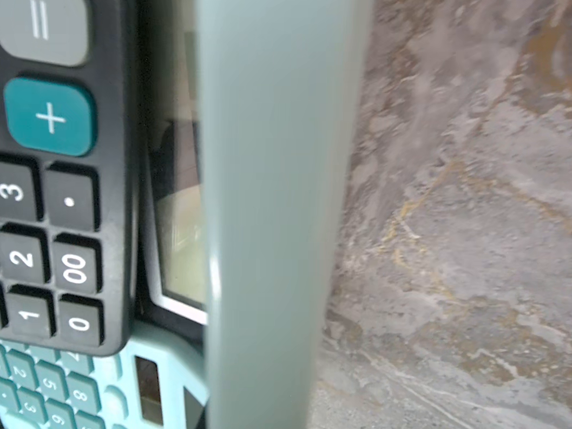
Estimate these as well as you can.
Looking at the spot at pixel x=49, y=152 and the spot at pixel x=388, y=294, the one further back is the spot at pixel x=388, y=294.
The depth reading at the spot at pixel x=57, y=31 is eight centimetres.
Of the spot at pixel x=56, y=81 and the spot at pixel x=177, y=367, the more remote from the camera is the spot at pixel x=177, y=367.
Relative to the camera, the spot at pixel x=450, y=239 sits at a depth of eighteen centimetres.
